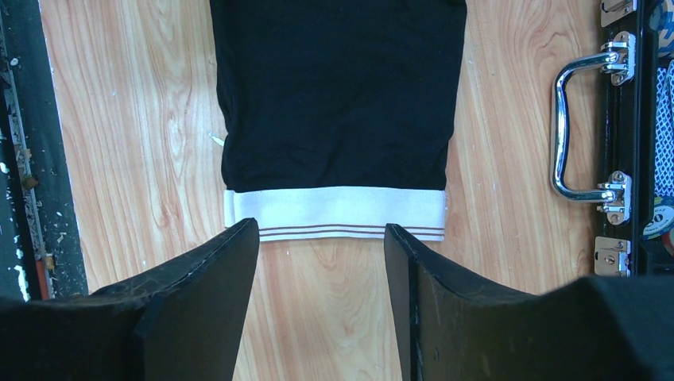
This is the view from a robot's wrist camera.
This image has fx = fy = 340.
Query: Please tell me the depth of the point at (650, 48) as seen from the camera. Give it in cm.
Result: 22.2 cm.
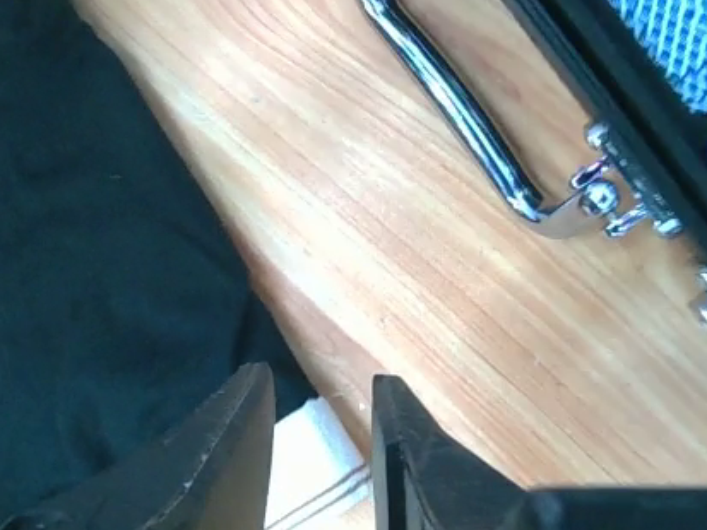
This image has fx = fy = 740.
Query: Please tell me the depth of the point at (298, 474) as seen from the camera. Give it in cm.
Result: 25.1 cm.
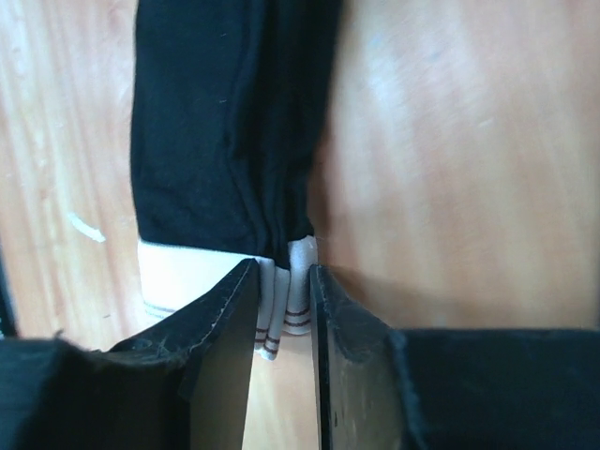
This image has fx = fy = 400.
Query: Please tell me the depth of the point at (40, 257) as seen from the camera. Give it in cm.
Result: 26.0 cm.
